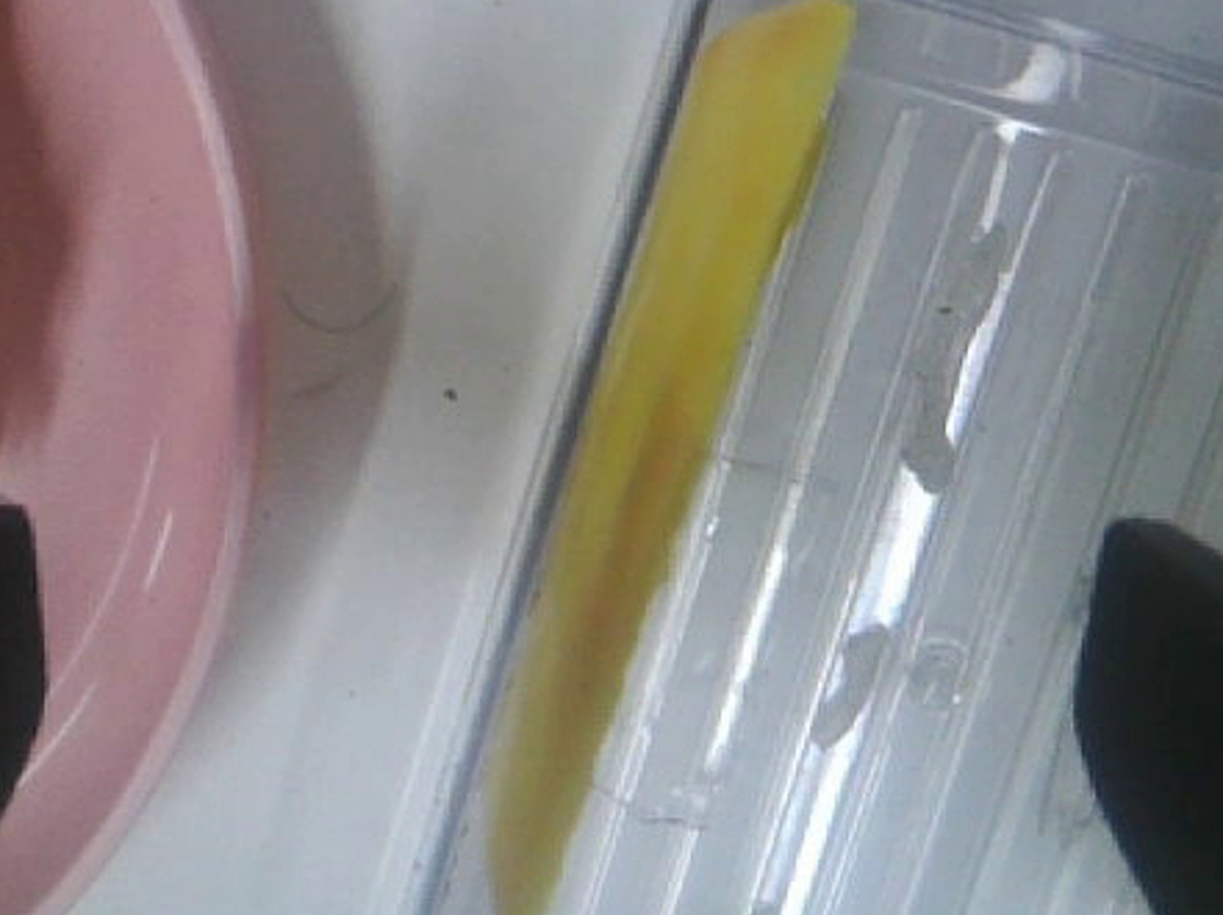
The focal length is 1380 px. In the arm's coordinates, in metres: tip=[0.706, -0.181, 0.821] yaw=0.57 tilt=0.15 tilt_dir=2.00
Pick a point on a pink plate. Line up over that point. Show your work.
Pink plate: at (106, 375)
Going straight down, the gripper lands at: (574, 613)
Gap right in the picture: about -0.060 m
Gap up in the picture: about -0.002 m
Picture right, in the arm's axes = (cos(yaw), sin(yaw)) = (cos(0.57), sin(0.57)) = (0.842, 0.540)
Picture up, in the arm's axes = (-sin(yaw), cos(yaw)) = (-0.540, 0.842)
Move = gap right * picture right + gap up * picture up = -0.060 * (0.842, 0.540) + (-0.002) * (-0.540, 0.842) = (-0.049, -0.034) m
Target = tip + move = (0.706, -0.181) + (-0.049, -0.034) = (0.657, -0.215) m
Length of the move = sqrt((-0.049)^2 + (-0.034)^2) = 0.060 m
Lined up before moving (within 0.02 m)? 0.060 >= 0.02, so no
